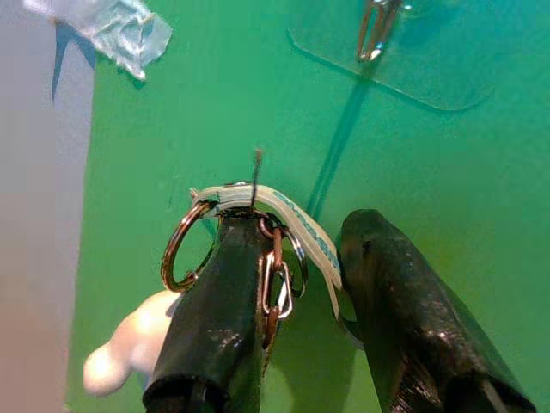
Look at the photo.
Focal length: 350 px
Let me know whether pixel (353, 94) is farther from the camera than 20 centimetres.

No

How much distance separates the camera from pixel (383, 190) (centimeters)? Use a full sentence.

Pixel (383, 190) has a depth from the camera of 9.5 centimetres.

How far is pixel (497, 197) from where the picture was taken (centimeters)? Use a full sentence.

In this image, the depth of pixel (497, 197) is roughly 8.5 centimetres.

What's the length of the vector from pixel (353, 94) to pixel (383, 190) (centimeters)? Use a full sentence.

Measured in 3D, the distance from pixel (353, 94) to pixel (383, 190) is 2.7 centimetres.

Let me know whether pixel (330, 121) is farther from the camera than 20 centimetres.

No

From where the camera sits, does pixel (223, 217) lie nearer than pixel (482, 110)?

No

